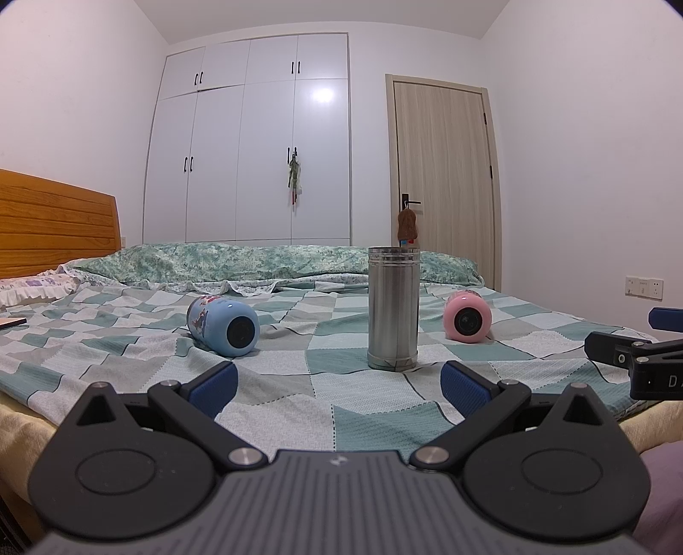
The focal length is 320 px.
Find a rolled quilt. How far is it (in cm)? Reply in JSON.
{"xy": [256, 261], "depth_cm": 122.0}
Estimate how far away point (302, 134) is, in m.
2.250
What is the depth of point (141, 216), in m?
2.228
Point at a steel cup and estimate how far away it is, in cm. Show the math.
Location: (393, 308)
Opposite edges: (368, 309), (418, 309)
Apparent size = 418 - 368 = 50 px
Physical size ~ 6.1 cm
Distance = focal length * physical size / apparent size = 320 * 6.1 / 50 = 39.0 cm
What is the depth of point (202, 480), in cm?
4.8
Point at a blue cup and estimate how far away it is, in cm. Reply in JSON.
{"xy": [223, 325], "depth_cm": 41.1}
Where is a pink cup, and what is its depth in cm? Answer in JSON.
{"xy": [466, 316], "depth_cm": 47.4}
